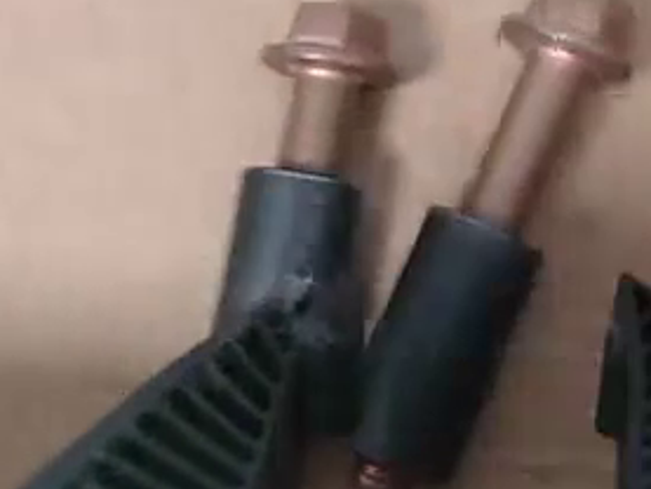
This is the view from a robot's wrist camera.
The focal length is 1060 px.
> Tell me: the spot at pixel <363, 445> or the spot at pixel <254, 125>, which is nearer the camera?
the spot at pixel <363, 445>
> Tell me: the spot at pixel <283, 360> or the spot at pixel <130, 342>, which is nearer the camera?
the spot at pixel <283, 360>
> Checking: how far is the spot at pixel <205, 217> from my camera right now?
Around 16.9 cm.
